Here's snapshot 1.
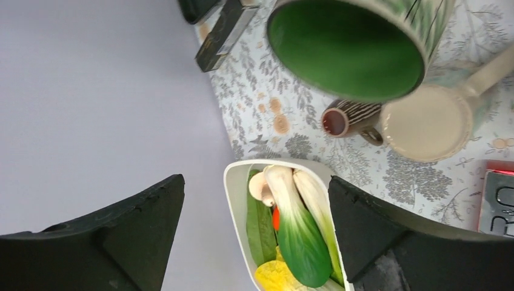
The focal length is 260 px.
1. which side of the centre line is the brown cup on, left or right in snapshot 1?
right
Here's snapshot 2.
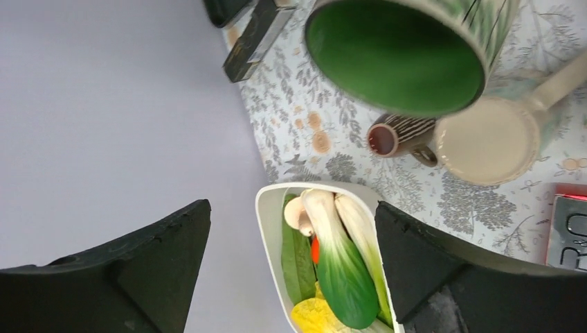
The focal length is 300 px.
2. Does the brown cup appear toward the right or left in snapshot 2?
right
